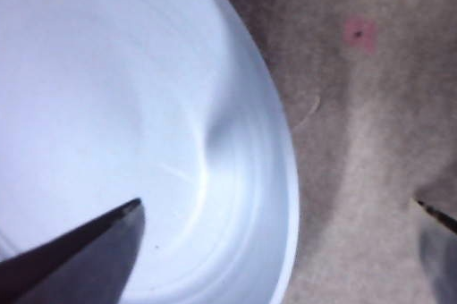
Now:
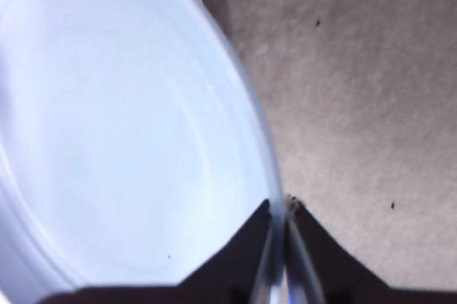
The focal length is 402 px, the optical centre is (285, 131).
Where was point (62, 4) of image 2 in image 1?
out of view
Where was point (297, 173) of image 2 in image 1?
hidden
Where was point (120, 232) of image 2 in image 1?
out of view
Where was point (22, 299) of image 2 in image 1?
out of view
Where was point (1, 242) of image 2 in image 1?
out of view
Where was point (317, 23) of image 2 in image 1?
out of view
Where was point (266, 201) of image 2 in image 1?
on the gripper
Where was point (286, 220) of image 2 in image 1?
on the gripper
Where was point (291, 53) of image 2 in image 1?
out of view
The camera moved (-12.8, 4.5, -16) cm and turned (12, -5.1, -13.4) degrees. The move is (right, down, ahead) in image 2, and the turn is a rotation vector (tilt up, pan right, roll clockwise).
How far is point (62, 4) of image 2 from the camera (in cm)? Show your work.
In image 1: out of view, so can't triangulate
Depth by eye ≈ 17.7 cm
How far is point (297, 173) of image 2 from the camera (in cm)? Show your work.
In image 1: hidden, so can't triangulate
Depth by eye ≈ 36.0 cm
